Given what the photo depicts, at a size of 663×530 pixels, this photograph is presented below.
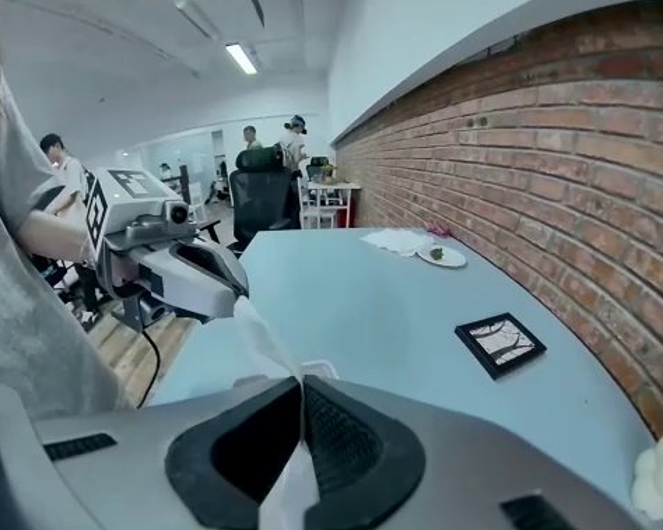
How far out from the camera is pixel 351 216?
265.3cm

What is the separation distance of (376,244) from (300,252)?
265 millimetres

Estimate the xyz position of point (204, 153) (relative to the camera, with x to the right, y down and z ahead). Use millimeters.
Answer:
(-2887, -2681, 4114)

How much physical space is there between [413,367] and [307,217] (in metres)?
2.458

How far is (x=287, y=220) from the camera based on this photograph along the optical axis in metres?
1.361

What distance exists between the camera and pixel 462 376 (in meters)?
0.271

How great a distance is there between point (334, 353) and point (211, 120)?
5591mm

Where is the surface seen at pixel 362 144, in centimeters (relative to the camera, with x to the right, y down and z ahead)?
(36.7, -131.8, 217.1)

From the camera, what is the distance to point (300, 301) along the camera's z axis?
43.7 cm

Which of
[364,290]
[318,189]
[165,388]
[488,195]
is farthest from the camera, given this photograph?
[318,189]

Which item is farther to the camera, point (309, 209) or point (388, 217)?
point (309, 209)

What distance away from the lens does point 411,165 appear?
45.29 inches

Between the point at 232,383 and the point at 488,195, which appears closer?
the point at 232,383

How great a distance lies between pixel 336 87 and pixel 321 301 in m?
3.559

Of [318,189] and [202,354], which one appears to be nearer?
[202,354]

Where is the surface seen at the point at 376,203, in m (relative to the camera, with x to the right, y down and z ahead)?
(0.408, -0.545, 1.850)

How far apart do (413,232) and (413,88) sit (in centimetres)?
80.1

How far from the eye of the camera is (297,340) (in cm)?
33.7

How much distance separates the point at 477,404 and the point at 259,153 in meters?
1.722

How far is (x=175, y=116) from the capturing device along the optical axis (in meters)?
3.600

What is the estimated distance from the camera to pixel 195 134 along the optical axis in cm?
388.6

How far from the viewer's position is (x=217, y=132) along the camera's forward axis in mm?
3946

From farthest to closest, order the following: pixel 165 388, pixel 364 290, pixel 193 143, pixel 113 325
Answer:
pixel 193 143 > pixel 113 325 > pixel 364 290 > pixel 165 388
